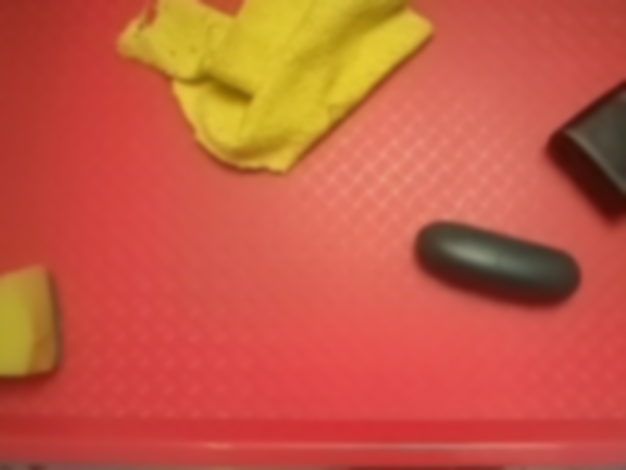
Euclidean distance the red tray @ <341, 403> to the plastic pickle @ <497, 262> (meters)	0.096
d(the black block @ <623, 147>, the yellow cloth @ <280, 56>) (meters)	0.158
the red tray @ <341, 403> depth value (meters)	0.290
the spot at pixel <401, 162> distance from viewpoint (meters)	0.303
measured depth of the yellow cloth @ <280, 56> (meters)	0.293
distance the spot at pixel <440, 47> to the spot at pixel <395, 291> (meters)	0.120
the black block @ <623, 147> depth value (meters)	0.274
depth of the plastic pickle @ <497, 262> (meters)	0.277
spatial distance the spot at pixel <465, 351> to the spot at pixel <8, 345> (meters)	0.207
